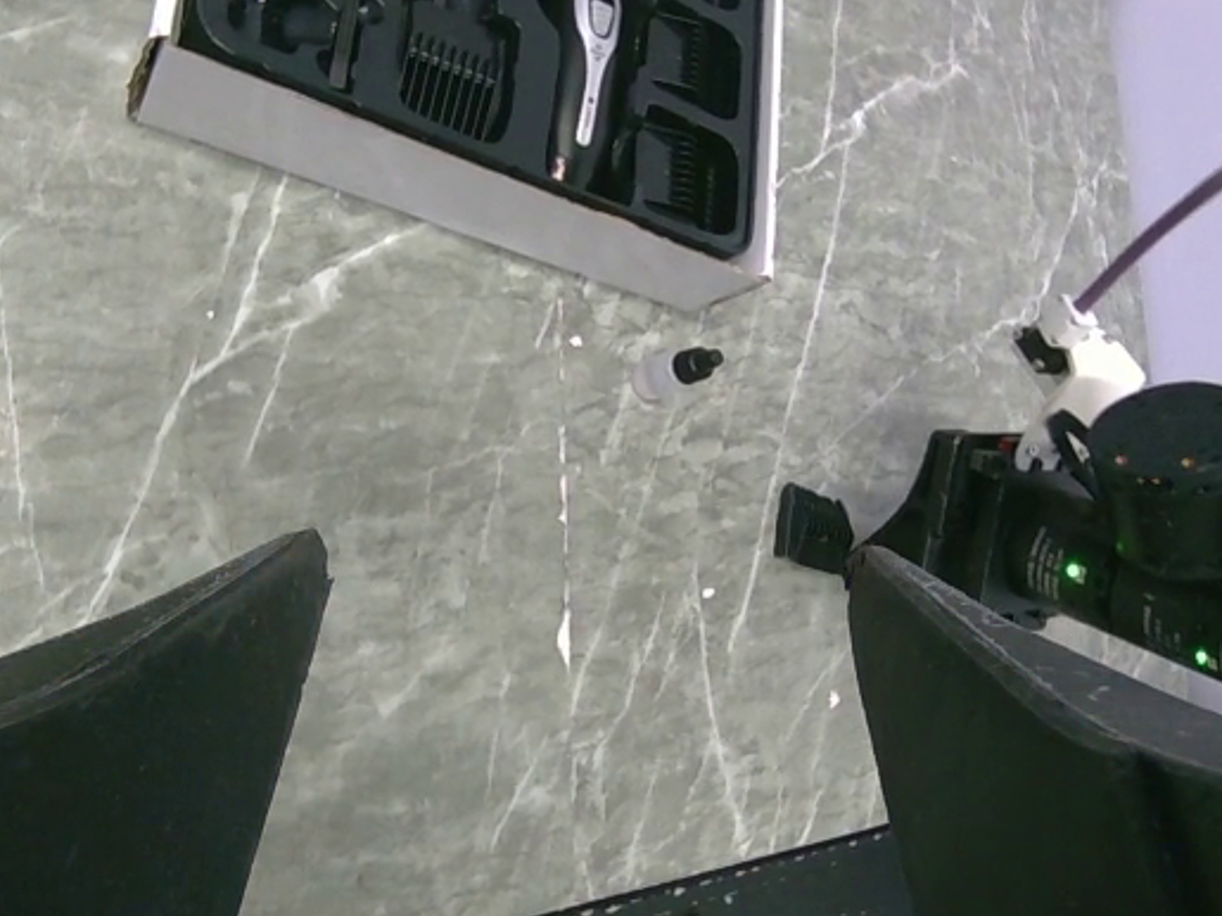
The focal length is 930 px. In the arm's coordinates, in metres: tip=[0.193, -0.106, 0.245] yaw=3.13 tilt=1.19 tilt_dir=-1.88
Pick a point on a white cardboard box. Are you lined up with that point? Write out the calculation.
White cardboard box: pixel (183, 93)
Spot straight below the gripper: (216, 605)
Gap right in the picture ≈ -0.037 m
Gap up in the picture ≈ 0.176 m
Picture right, in the arm's axes = (cos(yaw), sin(yaw)) = (cos(3.13), sin(3.13)) = (-1.000, 0.012)
Picture up, in the arm's axes = (-sin(yaw), cos(yaw)) = (-0.012, -1.000)
Move = gap right × picture right + gap up × picture up = -0.037 × (-1.000, 0.012) + 0.176 × (-0.012, -1.000) = (0.035, -0.176) m
New position = tip + move = (0.193, -0.106) + (0.035, -0.176) = (0.228, -0.282) m
Length of the move = √(0.035² + (-0.176)²) = 0.179 m
Lined up (within 0.02 m)? 0.179 ≥ 0.02, so no
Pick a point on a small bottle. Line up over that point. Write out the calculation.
Small bottle: pixel (663, 378)
Spot straight below the gripper: (216, 605)
Gap right in the picture ≈ 0.185 m
Gap up in the picture ≈ 0.113 m
Picture right, in the arm's axes = (cos(yaw), sin(yaw)) = (cos(3.13), sin(3.13)) = (-1.000, 0.012)
Picture up, in the arm's axes = (-sin(yaw), cos(yaw)) = (-0.012, -1.000)
Move = gap right × picture right + gap up × picture up = 0.185 × (-1.000, 0.012) + 0.113 × (-0.012, -1.000) = (-0.186, -0.111) m
New position = tip + move = (0.193, -0.106) + (-0.186, -0.111) = (0.007, -0.217) m
Length of the move = √((-0.186)² + (-0.111)²) = 0.217 m
Lined up to begin with (within 0.02 m)? 0.217 ≥ 0.02, so no
